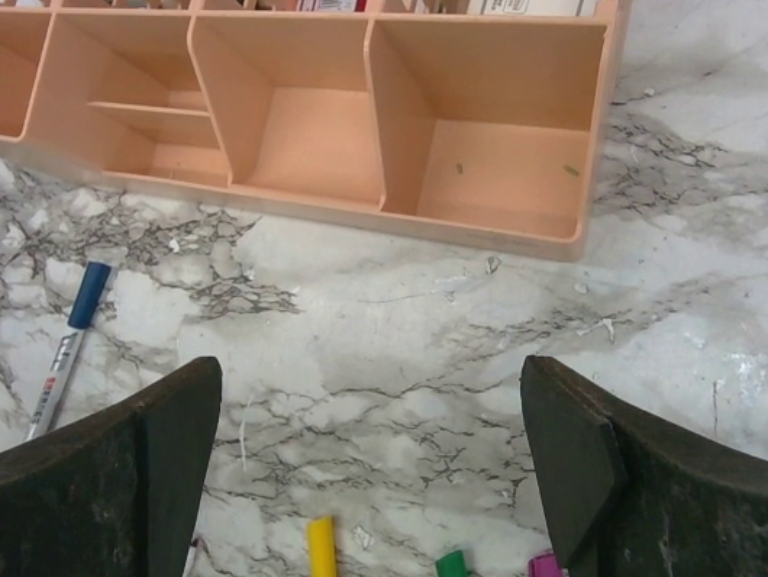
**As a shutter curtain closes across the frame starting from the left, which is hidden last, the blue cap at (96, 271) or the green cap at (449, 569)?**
The green cap

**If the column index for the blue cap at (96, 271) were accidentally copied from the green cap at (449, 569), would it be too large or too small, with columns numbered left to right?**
Too large

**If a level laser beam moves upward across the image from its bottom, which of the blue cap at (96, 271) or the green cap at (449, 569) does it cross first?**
The green cap

